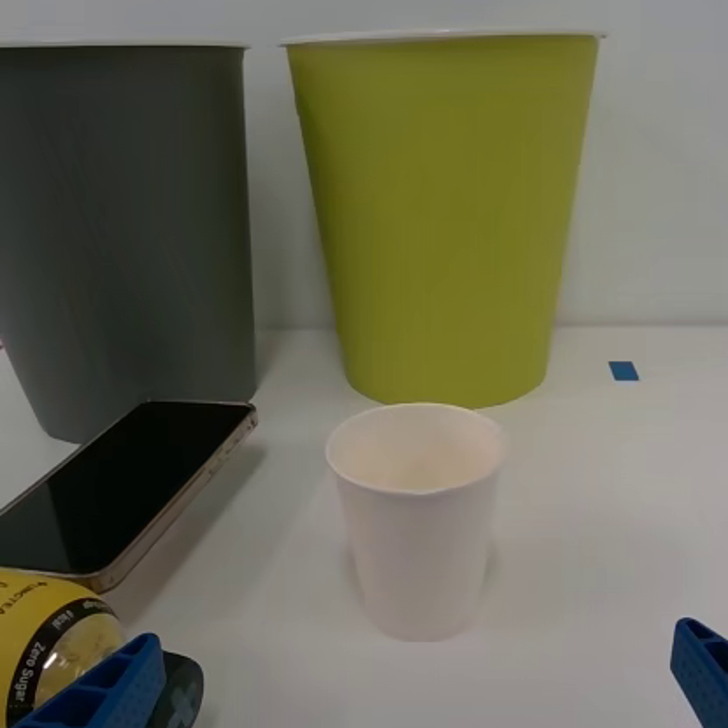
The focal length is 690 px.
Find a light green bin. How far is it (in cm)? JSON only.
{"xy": [444, 209], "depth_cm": 40.2}
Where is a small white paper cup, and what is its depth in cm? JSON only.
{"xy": [420, 516], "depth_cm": 24.5}
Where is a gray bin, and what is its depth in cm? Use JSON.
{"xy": [123, 237], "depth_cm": 38.0}
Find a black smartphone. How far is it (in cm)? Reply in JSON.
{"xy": [123, 485], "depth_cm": 32.7}
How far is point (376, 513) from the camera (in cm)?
24.8
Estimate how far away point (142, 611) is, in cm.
31.0
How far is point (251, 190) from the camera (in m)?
0.577
